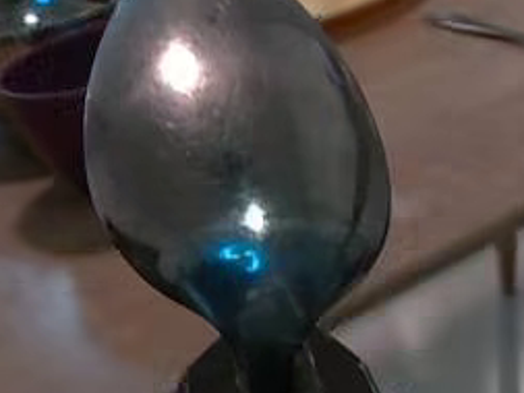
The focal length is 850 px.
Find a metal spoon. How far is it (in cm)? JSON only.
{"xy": [235, 156], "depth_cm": 11.3}
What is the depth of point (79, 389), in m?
0.302
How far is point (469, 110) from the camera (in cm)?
40.6
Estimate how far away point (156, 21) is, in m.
0.132
